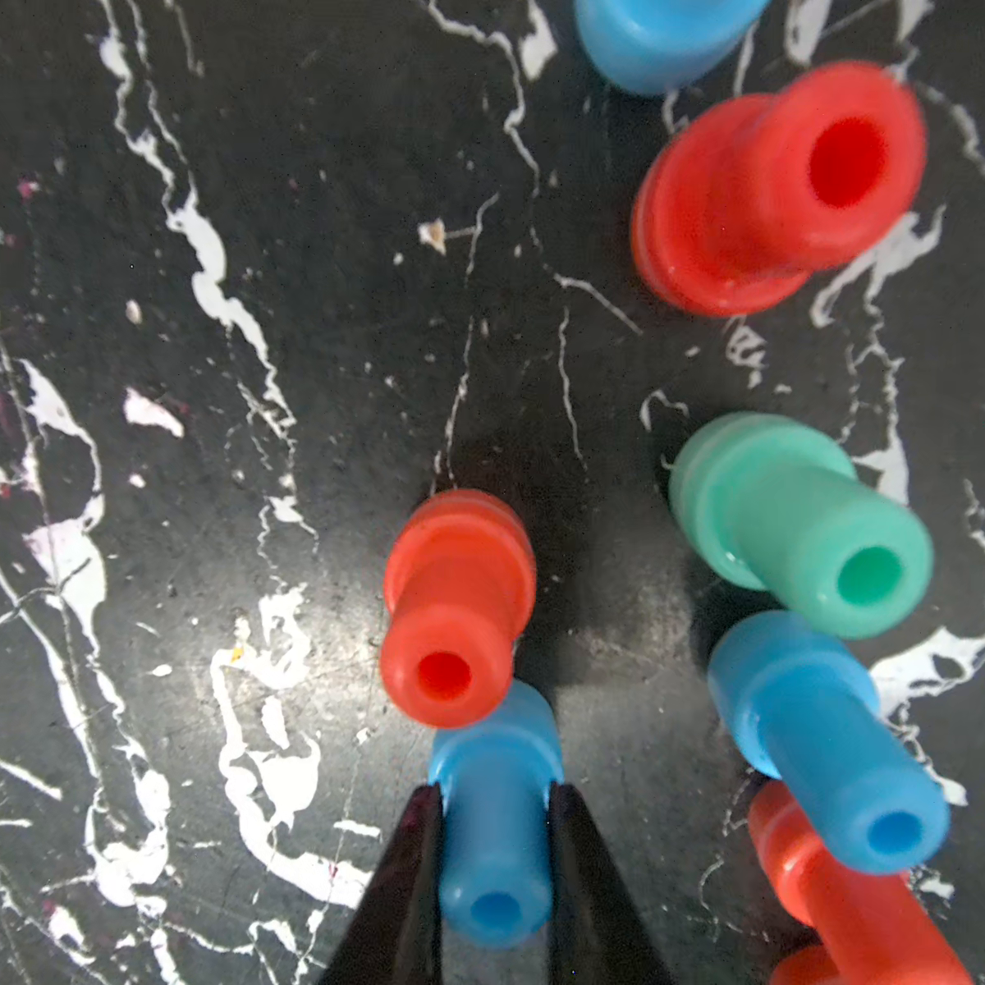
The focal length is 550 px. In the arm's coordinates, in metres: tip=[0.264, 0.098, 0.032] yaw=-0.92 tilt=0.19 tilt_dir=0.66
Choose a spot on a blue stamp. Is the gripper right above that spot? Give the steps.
Blue stamp: pixel (495, 860)
Where the gripper would land: (503, 813)
Offset right in the image ~ -0.001 m
Offset up in the image ~ 0.003 m
Image right, in the arm's axes = (cos(yaw), sin(yaw)) = (cos(-0.92), sin(-0.92)) = (0.606, -0.796)
Image up, in the arm's axes = (-sin(yaw), cos(yaw)) = (0.796, 0.606)
Move = offset right * image right + offset up * image up = -0.001 * (0.606, -0.796) + 0.003 * (0.796, 0.606) = (0.002, 0.003) m
New position = tip + move = (0.264, 0.098) + (0.002, 0.003) = (0.266, 0.101) m
Distance to move = sqrt(0.002**2 + 0.003**2) = 0.004 m
Lined up (within 0.02 m)? 0.004 < 0.02, so yes
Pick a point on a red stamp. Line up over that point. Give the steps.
Red stamp: pixel (455, 606)
Where the gripper would land: (503, 813)
Offset right in the image ~ -0.006 m
Offset up in the image ~ 0.043 m
Image right, in the arm's axes = (cos(yaw), sin(yaw)) = (cos(-0.92), sin(-0.92)) = (0.606, -0.796)
Image up, in the arm's axes = (-sin(yaw), cos(yaw)) = (0.796, 0.606)
Move = offset right * image right + offset up * image up = -0.006 * (0.606, -0.796) + 0.043 * (0.796, 0.606) = (0.031, 0.031) m
New position = tip + move = (0.264, 0.098) + (0.031, 0.031) = (0.295, 0.129) m
Distance to move = sqrt(0.031**2 + 0.031**2) = 0.044 m
Lined up before the move (within 0.02 m)? 0.044 >= 0.02, so no
